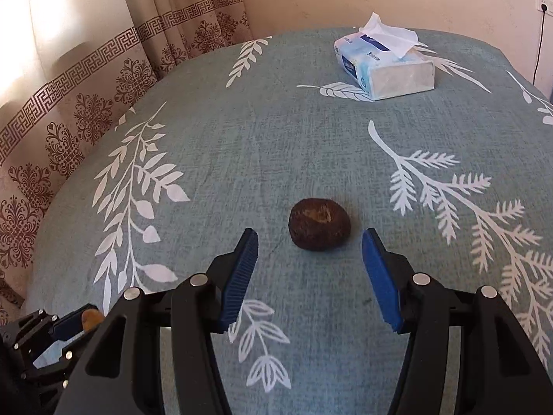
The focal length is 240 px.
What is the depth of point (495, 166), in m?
0.170
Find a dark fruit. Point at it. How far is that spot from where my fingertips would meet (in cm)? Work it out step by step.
Where the fingertips would meet: at (309, 240), depth ≈ 12.9 cm
Dark fruit: at (320, 229), depth ≈ 14.5 cm
Ahead = object depth - fingertip depth = 14.5 - 12.9 = 1.6 cm
Right of the fingertips ≈ 0.7 cm
Down from the fingertips ≈ -0.2 cm
Straight-line distance = sqrt(ahead^2 + right^2 + down^2) = sqrt(1.6^2 + 0.7^2 + (-0.2)^2) = 1.8 cm
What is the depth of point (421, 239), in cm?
14.6
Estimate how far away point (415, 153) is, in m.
0.196
